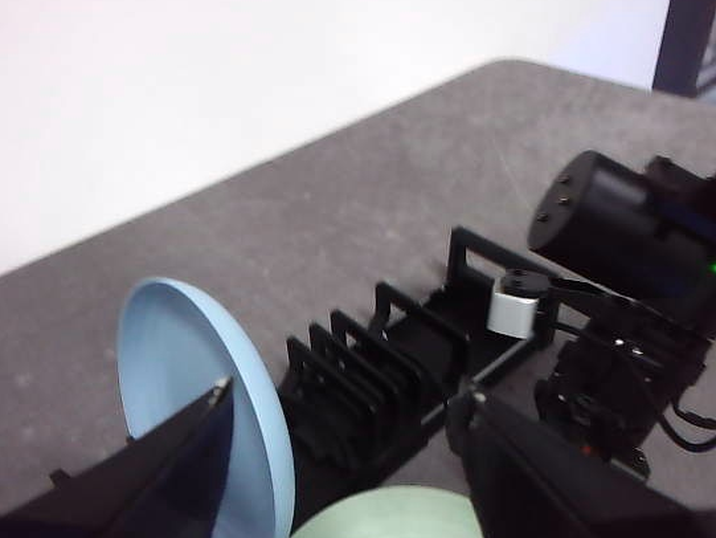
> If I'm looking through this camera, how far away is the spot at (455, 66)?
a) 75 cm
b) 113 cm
b
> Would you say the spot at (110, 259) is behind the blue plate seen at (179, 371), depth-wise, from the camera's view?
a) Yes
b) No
a
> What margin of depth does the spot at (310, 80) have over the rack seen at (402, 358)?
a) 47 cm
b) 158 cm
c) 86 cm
a
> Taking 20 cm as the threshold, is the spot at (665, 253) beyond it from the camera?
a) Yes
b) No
a
